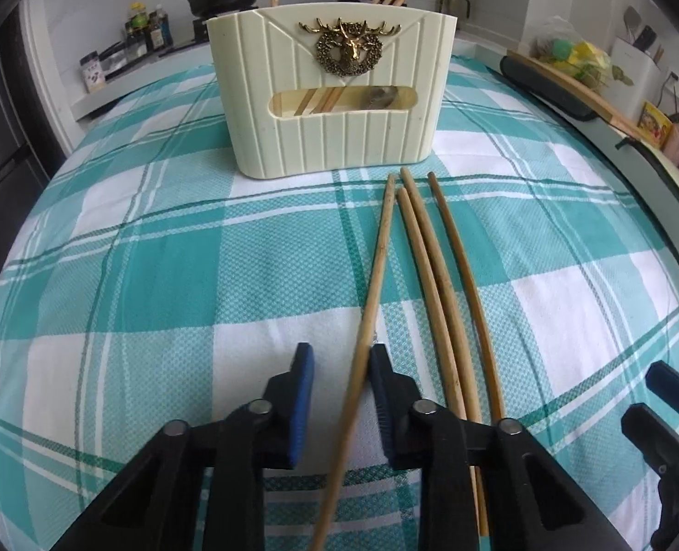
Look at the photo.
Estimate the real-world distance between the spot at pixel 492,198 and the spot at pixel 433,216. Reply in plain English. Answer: Measured in 3D, the distance from the spot at pixel 492,198 to the spot at pixel 433,216 is 0.061 metres.
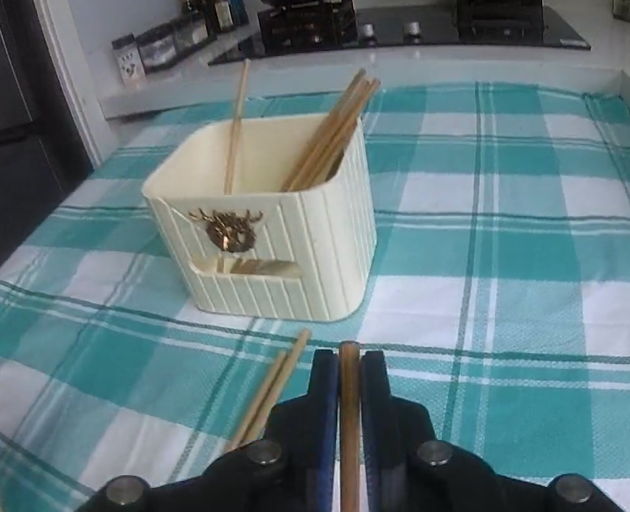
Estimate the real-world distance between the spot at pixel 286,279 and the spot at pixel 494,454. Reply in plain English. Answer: Measured in 3D, the distance from the spot at pixel 286,279 to the spot at pixel 494,454 is 0.194 metres.
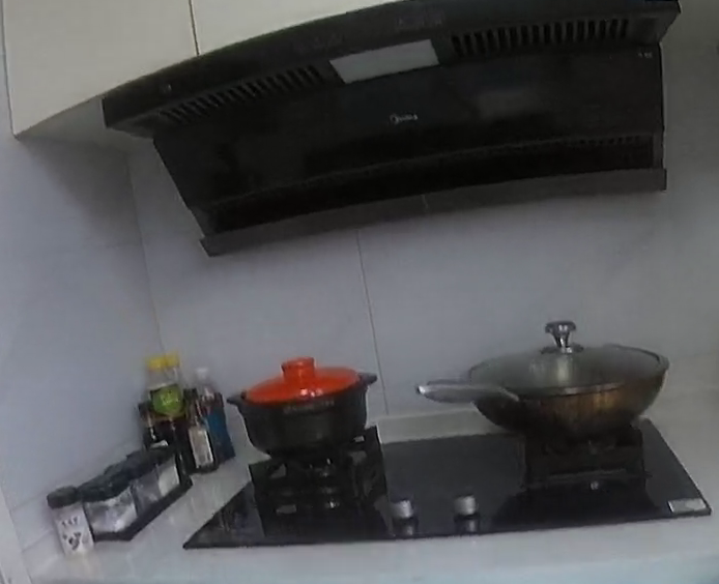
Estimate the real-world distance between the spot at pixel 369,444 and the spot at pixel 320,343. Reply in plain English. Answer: Measured in 3D, the distance from the spot at pixel 369,444 to the spot at pixel 320,343 is 0.293 metres.
